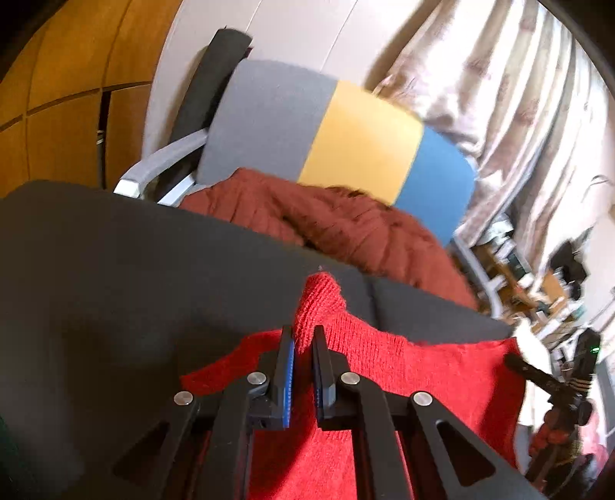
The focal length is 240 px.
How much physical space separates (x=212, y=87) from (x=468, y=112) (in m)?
1.079

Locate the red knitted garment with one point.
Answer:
(423, 369)

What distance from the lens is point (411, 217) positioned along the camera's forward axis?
72.8cm

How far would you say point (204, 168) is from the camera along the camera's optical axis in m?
0.785

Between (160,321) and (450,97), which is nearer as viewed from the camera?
(160,321)

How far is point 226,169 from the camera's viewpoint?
79.0 cm

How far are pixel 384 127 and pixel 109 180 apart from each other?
1.259m

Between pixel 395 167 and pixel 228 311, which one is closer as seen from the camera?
pixel 228 311

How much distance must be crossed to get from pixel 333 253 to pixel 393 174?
473 mm

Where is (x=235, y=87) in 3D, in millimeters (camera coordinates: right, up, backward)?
(-241, 648, -646)

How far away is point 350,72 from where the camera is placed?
74.4cm

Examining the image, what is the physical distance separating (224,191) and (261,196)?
96 millimetres

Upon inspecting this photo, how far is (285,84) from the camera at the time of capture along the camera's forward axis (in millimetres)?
650

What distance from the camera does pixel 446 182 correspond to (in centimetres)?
81.8

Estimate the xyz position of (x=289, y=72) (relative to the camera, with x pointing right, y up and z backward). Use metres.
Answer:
(-0.047, 0.700, -0.632)

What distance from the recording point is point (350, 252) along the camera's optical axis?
0.566 metres

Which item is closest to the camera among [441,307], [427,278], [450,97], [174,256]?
[174,256]

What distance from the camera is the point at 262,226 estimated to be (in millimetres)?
532
